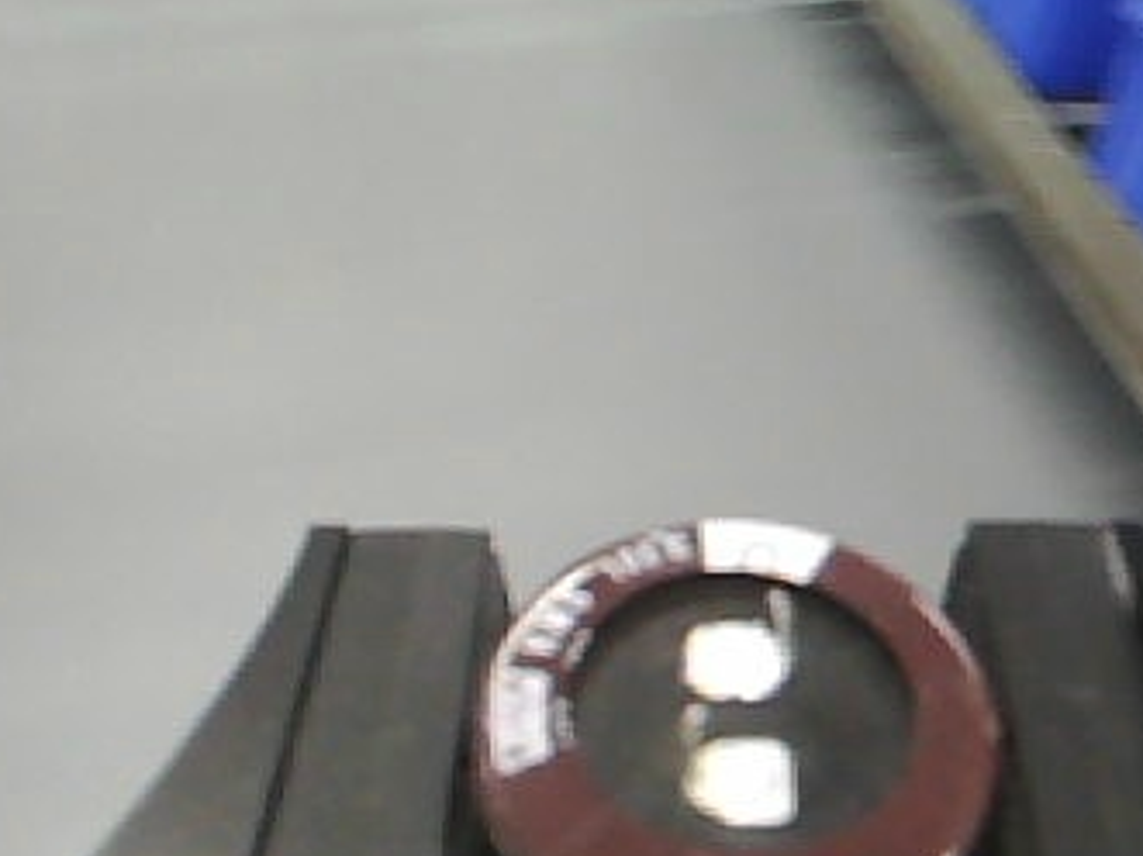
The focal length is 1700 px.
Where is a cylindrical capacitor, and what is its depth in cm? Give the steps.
Position in the image: (737, 757)
Opposite edges: (481, 795), (989, 795)
Apparent size = 989 - 481 = 508 px
Actual size: about 3.0 cm
Depth = focal length * actual size / apparent size = 1700 * 3.0 / 508 = 10.0 cm
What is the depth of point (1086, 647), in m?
0.11
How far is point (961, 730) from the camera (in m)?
0.11
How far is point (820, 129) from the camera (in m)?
2.00
